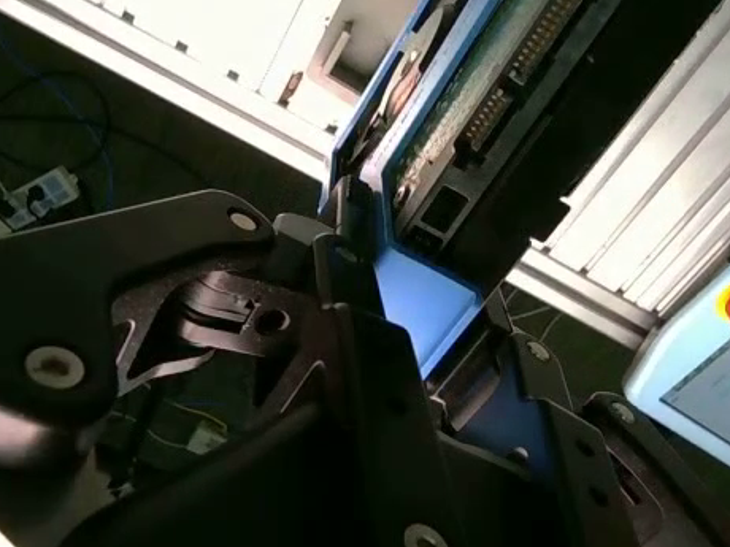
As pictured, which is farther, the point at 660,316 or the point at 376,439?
the point at 660,316

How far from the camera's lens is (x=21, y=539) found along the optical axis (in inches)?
2.36

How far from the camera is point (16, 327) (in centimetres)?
6.9

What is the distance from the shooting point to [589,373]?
5.388 ft

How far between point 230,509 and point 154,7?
43.7cm

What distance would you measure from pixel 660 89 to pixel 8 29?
4.060ft

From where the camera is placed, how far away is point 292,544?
6.6 centimetres

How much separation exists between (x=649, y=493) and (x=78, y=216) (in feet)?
4.774

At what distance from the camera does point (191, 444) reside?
169.9cm

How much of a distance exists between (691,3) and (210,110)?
40.1 cm

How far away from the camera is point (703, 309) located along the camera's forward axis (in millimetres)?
503

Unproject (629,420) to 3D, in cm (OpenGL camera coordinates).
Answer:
(5.1, -2.9, -12.2)

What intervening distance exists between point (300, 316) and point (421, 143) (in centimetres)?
5.7

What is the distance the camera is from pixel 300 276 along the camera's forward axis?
115 mm

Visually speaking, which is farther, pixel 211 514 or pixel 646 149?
pixel 646 149

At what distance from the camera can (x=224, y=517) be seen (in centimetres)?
6.5

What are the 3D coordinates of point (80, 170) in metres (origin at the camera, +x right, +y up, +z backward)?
(-0.620, 0.224, -1.352)

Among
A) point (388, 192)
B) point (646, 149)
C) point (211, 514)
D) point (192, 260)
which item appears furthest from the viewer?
point (646, 149)

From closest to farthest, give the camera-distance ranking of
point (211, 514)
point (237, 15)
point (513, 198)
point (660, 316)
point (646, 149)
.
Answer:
point (211, 514)
point (513, 198)
point (237, 15)
point (646, 149)
point (660, 316)

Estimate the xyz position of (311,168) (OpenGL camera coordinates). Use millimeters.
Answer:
(-41, 80, -483)

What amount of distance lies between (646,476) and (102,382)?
9.4 cm

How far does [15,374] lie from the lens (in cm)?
6.4

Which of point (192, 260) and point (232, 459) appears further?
point (192, 260)
